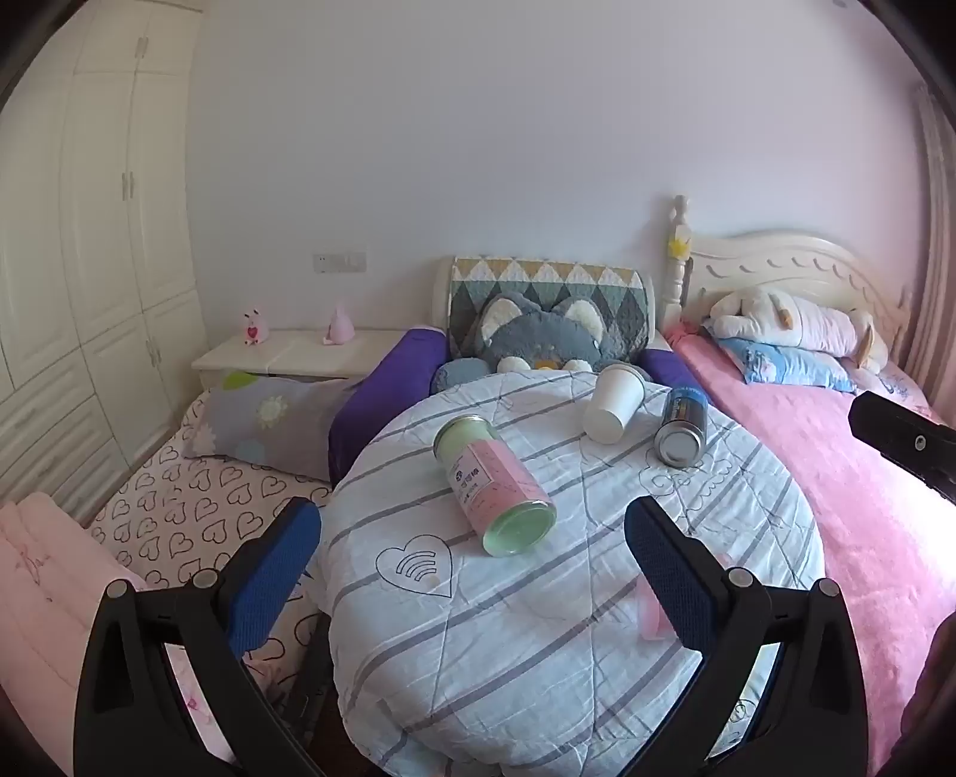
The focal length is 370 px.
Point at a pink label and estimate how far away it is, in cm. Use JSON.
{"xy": [489, 481], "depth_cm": 29.4}
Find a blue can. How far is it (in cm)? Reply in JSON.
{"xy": [682, 435], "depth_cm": 36.9}
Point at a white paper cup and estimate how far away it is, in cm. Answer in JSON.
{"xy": [619, 392], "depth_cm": 44.0}
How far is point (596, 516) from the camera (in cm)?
33.3
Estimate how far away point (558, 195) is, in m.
1.155
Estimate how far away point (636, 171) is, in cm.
105.1
